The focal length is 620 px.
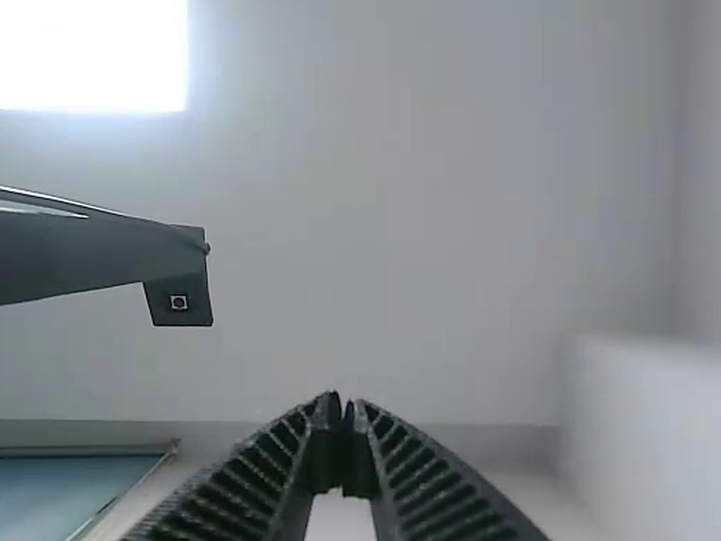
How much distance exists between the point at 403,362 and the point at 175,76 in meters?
0.646

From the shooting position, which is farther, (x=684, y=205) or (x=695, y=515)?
(x=684, y=205)

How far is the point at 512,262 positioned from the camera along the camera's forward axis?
1119 millimetres

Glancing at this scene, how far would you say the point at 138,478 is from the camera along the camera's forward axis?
1.048 m

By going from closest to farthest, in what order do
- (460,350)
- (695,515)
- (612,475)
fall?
(695,515)
(612,475)
(460,350)

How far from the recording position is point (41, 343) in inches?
46.33

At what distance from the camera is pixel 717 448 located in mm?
724

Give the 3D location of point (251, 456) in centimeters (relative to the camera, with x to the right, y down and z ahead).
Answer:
(-1.8, 3.1, 10.4)

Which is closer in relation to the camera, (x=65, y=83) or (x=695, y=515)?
(x=695, y=515)

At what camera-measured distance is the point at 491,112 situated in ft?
3.559

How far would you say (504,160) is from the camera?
109.5 centimetres

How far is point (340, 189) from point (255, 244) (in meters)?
0.184

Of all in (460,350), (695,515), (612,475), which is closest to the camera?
(695,515)

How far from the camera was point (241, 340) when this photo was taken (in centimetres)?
115.7

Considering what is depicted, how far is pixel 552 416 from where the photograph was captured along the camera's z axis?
3.771 ft

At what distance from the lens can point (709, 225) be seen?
1.016m

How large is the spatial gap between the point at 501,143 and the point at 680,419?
53.9cm

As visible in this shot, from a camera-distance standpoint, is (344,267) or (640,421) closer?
(640,421)

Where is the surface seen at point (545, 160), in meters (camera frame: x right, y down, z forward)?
(0.328, -0.195, 1.092)

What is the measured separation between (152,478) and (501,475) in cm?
60.5

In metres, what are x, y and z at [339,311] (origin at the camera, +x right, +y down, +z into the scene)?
(-0.039, 0.076, 1.142)

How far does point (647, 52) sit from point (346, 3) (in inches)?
20.69

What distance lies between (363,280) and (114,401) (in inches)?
20.48
